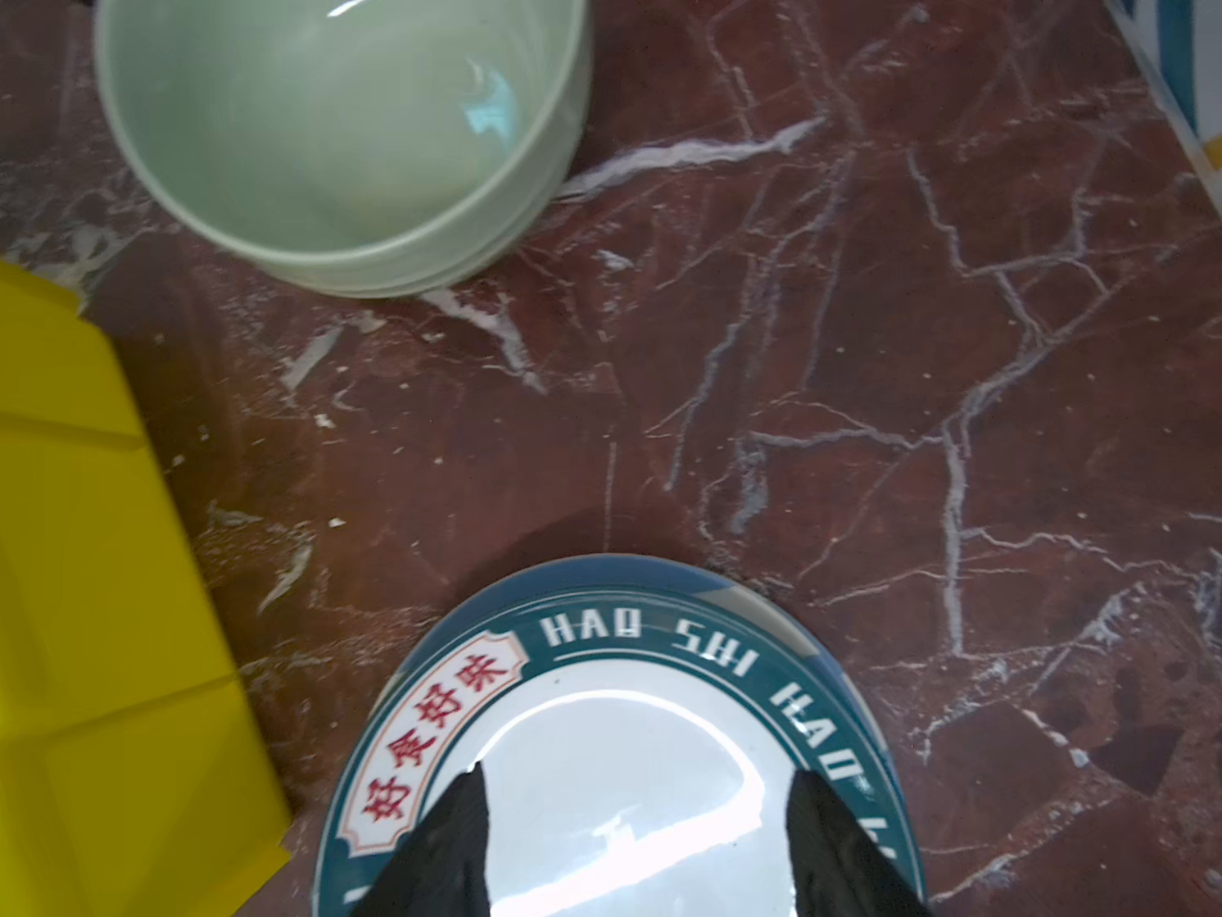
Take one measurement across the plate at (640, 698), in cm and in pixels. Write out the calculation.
Physical size ≈ 18.3 cm
Edge pixels: (346, 769), (891, 769)
Size in pixels = 891 − 346 = 545 px
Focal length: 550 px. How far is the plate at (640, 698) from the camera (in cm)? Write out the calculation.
Distance from the camera = focal length × physical size / size in pixels = 550 × 18.3 / 545 = 18.5 cm
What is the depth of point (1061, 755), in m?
0.206
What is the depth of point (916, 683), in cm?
21.1
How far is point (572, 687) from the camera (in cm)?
19.9
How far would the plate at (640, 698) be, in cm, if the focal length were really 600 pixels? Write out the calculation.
Distance from the camera = focal length × physical size / size in pixels = 600 × 18.3 / 545 = 20.1 cm
